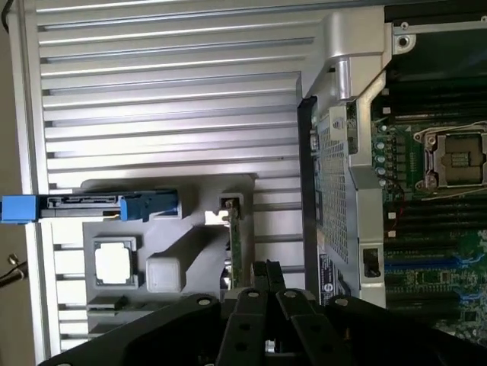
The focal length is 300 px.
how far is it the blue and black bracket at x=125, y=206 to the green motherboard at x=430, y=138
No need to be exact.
Approximately 324 millimeters.
